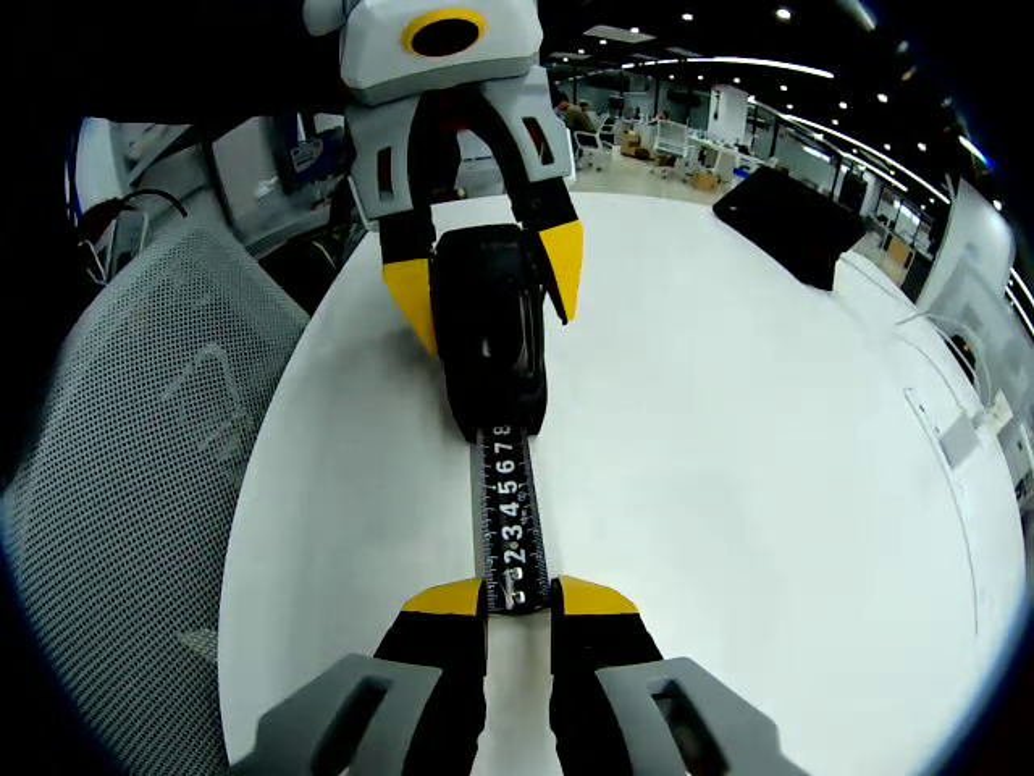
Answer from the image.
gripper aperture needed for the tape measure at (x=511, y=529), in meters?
Approx. 0.024 m
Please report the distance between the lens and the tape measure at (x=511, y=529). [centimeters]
Approx. 13.0 cm
